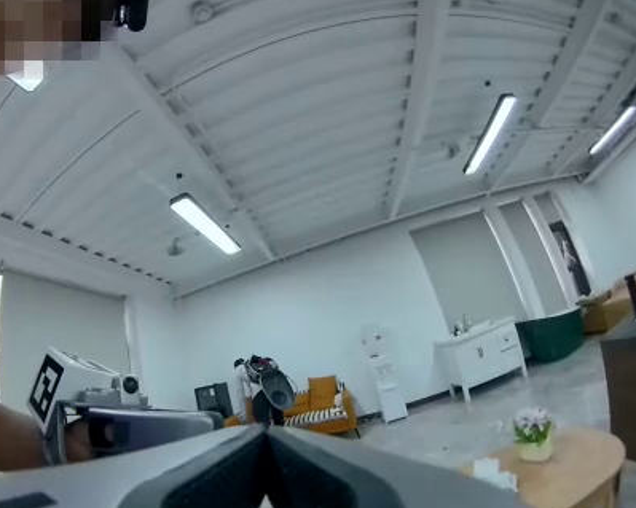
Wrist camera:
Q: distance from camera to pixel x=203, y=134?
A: Around 1.77 m.
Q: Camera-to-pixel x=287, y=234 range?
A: Around 3.70 m.
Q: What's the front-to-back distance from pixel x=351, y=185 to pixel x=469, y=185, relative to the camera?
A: Around 0.84 m.
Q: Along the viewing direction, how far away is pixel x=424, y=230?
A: Around 4.02 m.
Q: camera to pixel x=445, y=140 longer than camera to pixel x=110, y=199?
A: Yes.
